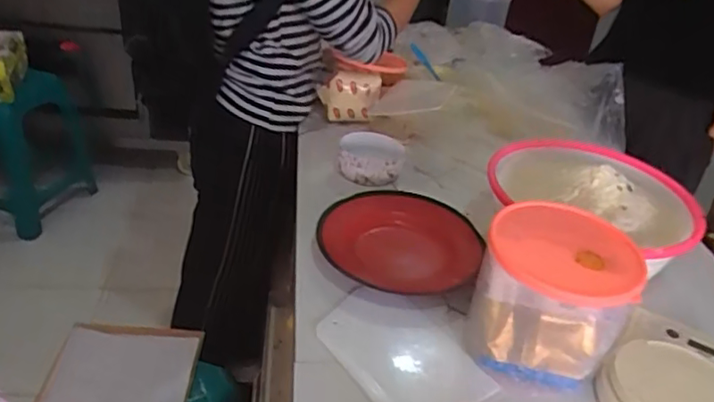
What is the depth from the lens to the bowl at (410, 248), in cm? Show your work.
Edges: (318, 221), (481, 262)
Actual size parallel to the image plane ≈ 22.2 cm
Apparent size = √((481 − 318)² + (262 − 221)²) = 168 px
Focal length ≈ 600 px
Depth = focal length × actual size / apparent size = 600 × 22.2 / 168 = 79.3 cm
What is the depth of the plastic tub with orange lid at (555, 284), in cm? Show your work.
Edges: (582, 210), (539, 384)
Actual size parallel to the image plane ≈ 18.9 cm
Apparent size = √((582 − 539)² + (384 − 210)²) = 179 px
Depth = focal length × actual size / apparent size = 600 × 18.9 / 179 = 63.4 cm
